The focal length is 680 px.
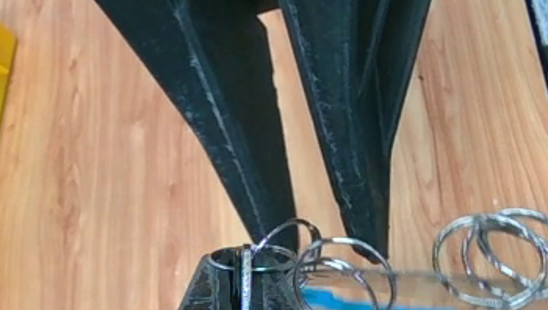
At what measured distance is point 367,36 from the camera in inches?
6.23

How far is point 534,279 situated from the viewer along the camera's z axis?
35.5 cm

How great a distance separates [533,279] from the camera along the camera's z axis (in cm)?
35.6

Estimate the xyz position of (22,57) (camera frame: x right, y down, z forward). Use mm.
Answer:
(-241, -93, 642)

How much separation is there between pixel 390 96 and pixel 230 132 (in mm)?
49

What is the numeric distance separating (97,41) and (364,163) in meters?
0.491

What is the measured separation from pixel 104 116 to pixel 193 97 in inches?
16.79

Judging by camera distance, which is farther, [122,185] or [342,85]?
[122,185]

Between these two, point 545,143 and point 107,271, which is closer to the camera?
point 545,143

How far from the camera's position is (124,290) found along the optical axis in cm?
48.3

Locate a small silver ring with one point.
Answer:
[249, 268]

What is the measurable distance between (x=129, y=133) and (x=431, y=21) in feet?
0.806

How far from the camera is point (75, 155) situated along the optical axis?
0.559m

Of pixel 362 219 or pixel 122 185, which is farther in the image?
pixel 122 185

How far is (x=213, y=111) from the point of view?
5.99 inches

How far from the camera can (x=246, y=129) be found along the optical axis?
0.159 metres

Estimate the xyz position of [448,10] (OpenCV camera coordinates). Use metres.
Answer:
(0.110, -0.091, 0.438)

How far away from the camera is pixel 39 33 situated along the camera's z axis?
0.643 m
